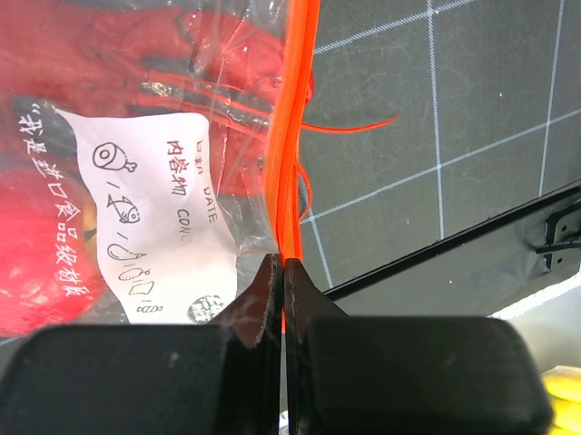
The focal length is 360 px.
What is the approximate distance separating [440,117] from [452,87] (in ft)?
0.070

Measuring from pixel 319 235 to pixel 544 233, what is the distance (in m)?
0.240

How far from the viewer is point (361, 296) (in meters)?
0.312

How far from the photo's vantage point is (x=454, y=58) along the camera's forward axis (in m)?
0.242

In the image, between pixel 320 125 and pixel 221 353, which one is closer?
pixel 221 353

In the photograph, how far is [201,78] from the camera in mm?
211

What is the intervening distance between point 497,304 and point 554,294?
8.1 cm

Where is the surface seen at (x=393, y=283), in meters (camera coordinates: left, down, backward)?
(-0.091, 0.057, -0.316)

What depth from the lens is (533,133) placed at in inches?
11.45

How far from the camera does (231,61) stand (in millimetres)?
210

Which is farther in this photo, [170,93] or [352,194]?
[352,194]

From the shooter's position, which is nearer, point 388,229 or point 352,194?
point 352,194

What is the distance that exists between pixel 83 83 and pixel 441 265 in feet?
1.004

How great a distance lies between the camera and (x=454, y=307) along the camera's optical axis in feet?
1.159

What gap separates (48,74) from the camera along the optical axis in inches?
7.39

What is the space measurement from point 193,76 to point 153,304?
133 mm

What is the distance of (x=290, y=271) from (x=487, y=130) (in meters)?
0.233

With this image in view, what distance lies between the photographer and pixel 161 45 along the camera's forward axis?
0.645 ft

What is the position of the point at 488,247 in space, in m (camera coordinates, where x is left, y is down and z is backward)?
(-0.186, 0.027, -0.333)

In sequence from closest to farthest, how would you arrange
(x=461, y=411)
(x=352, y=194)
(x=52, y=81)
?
(x=461, y=411)
(x=52, y=81)
(x=352, y=194)

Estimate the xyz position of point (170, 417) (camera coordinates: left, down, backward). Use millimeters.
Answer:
(11, 18, -32)

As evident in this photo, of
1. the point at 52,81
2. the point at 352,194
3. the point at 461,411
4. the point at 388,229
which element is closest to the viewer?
the point at 461,411

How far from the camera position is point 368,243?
29.0 cm
